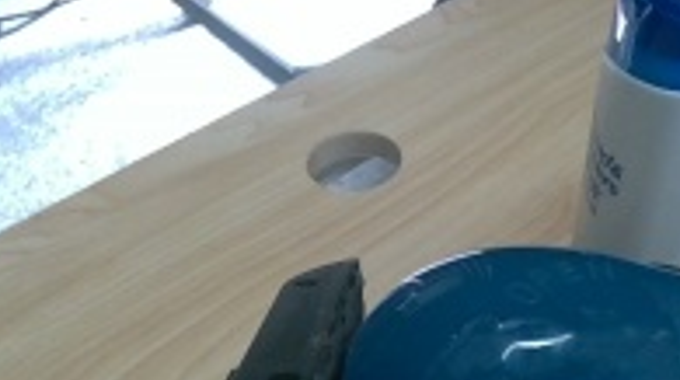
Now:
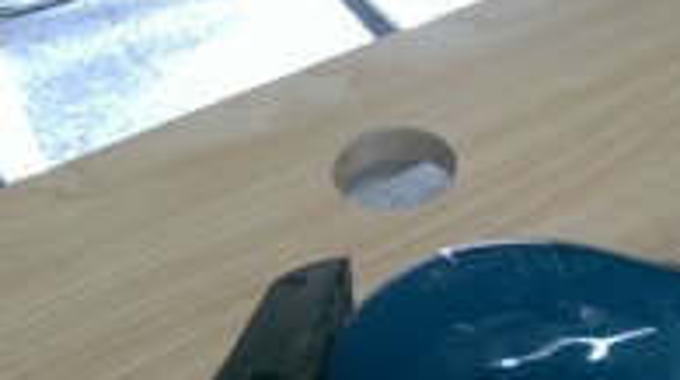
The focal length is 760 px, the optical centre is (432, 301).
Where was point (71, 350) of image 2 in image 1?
[136, 319]
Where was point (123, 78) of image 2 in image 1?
[18, 137]
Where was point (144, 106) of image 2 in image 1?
[45, 162]
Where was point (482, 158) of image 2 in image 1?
[420, 146]
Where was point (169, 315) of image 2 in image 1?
[207, 285]
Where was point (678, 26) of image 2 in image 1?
[546, 36]
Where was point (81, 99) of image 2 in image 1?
out of view
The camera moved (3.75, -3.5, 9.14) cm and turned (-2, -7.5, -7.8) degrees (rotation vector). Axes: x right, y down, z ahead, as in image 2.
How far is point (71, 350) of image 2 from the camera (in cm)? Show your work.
Match in image 1: (136, 319)
Lens distortion: small
Without the rotation = (136, 319) rotated by (2, 7.5, 7.8) degrees = (247, 260)
Parallax in x = 247 - 71 = 176 px
Pixels from centre = 247 - 432 = -185 px
Depth = (focal length * move right - pixels from centre * move ahead) / parallax = (760 * 3.75 - (-185) * 9.14) / 176 = (2850 - (-1690.9)) / 176 = 4540.9 / 176 = 25.8 cm
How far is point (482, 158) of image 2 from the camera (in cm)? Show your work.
Match in image 1: (420, 146)
Lens distortion: small
Without the rotation = (420, 146) rotated by (2, 7.5, 7.8) degrees = (543, 123)
Parallax in x = 543 - 482 = 61 px
Pixels from centre = 543 - 432 = 111 px
Depth = (focal length * move right - pixels from centre * move ahead) / parallax = (760 * 3.75 - 111 * 9.14) / 61 = (2850 - 1014.54) / 61 = 1835.46 / 61 = 30.1 cm
